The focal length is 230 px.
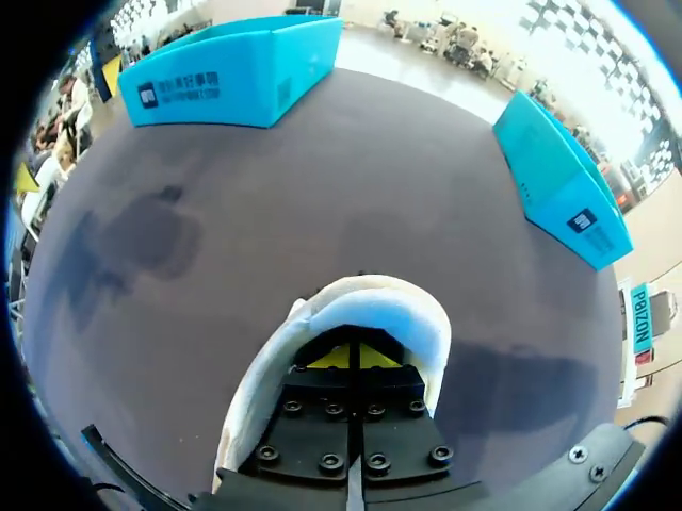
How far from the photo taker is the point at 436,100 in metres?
0.40

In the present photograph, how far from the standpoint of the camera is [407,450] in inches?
1.75

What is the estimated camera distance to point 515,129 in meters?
0.32

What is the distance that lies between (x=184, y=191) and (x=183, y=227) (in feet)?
0.17

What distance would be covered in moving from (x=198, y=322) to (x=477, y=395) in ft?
0.86

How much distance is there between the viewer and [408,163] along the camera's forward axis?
265 millimetres

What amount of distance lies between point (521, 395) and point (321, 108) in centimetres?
47.8

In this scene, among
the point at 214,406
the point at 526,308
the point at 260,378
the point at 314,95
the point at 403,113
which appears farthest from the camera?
the point at 403,113

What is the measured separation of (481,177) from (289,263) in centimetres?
30.6

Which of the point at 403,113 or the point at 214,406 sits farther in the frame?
the point at 403,113

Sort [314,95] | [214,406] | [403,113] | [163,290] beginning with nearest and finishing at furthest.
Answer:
[214,406] → [163,290] → [314,95] → [403,113]

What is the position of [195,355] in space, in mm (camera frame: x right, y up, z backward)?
(-130, -76, -136)

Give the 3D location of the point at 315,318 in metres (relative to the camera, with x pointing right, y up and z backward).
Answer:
(-0.014, -0.021, -0.078)

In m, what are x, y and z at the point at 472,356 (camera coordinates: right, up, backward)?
(0.112, -0.091, -0.182)

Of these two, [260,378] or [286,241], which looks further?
[286,241]

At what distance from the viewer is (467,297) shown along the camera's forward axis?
0.673ft

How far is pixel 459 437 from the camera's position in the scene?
0.481ft

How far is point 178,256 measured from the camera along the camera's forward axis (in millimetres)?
163

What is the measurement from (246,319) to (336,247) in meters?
0.10

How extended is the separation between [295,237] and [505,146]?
46.3 centimetres

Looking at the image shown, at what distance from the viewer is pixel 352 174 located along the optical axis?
0.777 ft

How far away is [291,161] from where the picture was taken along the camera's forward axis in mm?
229

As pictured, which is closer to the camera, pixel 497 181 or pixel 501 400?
pixel 501 400
